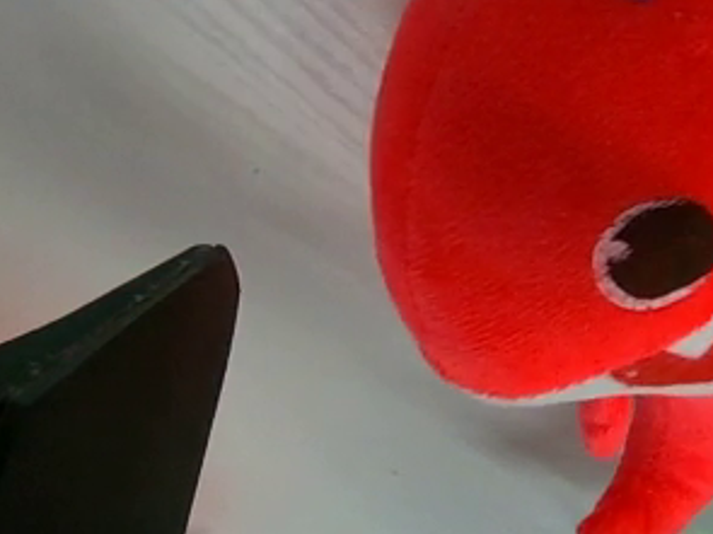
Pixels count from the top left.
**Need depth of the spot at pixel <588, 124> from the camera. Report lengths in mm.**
150 mm.

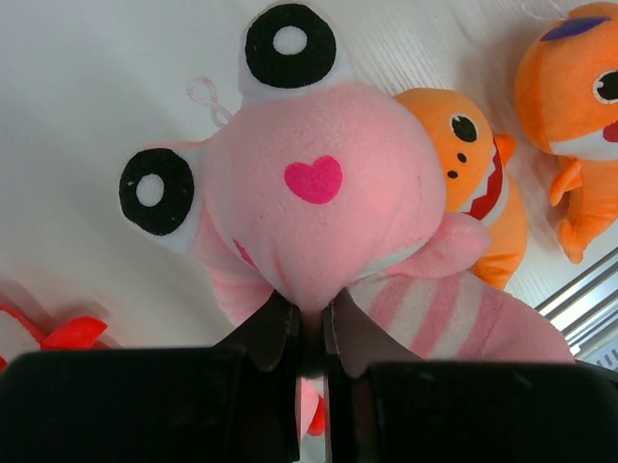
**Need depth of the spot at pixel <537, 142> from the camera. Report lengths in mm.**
319 mm.

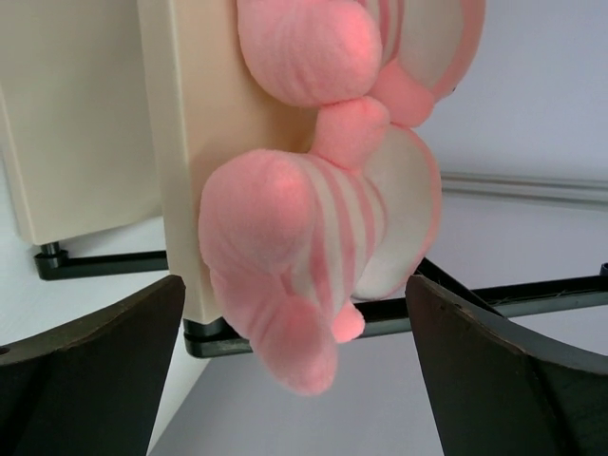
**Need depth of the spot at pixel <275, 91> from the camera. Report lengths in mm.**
175 mm.

